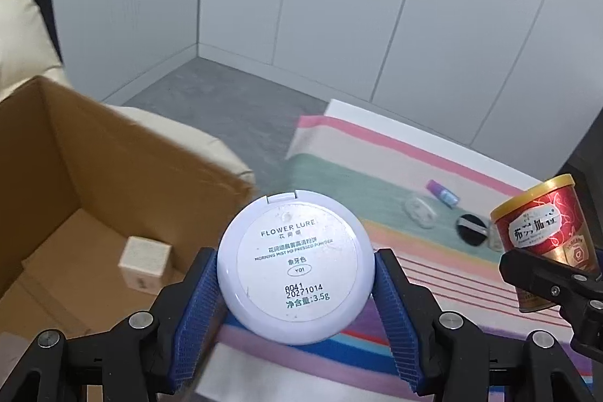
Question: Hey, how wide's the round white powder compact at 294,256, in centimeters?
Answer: 5.5 centimeters.

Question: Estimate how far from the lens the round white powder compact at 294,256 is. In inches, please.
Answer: 4.4 inches.

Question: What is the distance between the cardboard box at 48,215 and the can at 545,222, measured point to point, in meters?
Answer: 0.497 meters.

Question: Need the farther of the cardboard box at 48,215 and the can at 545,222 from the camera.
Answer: The cardboard box.

